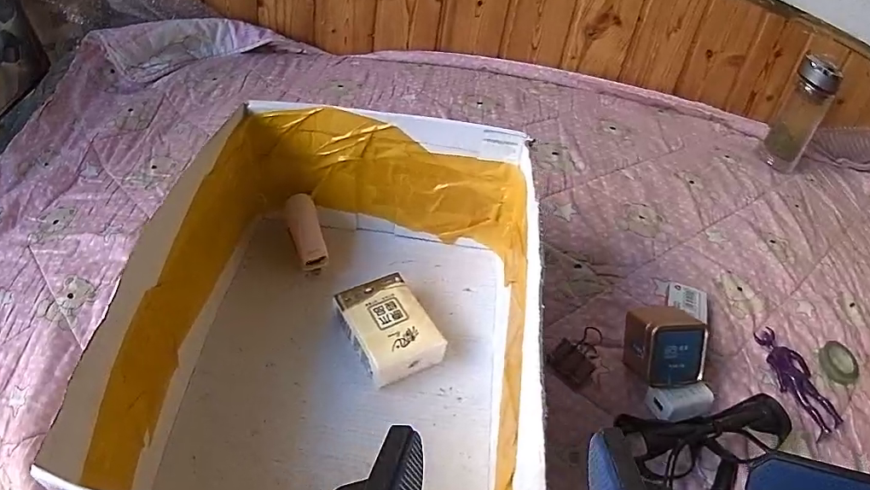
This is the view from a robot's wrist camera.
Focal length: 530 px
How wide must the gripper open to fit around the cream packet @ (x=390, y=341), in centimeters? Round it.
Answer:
5 cm
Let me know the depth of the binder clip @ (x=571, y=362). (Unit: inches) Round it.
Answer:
15 in
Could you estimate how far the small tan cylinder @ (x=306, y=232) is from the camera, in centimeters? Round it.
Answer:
39 cm
